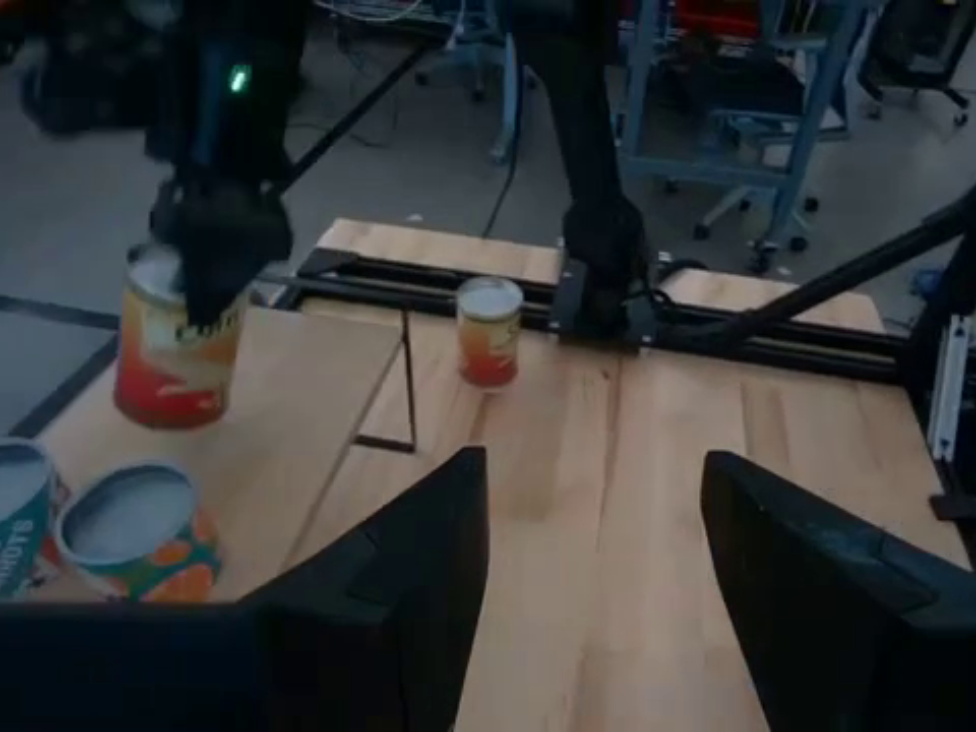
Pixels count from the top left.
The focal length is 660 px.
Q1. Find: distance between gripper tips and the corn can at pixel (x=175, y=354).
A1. 34.9 centimeters

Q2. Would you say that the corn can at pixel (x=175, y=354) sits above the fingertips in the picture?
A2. yes

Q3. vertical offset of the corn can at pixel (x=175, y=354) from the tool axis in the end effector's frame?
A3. down by 6.3 centimeters

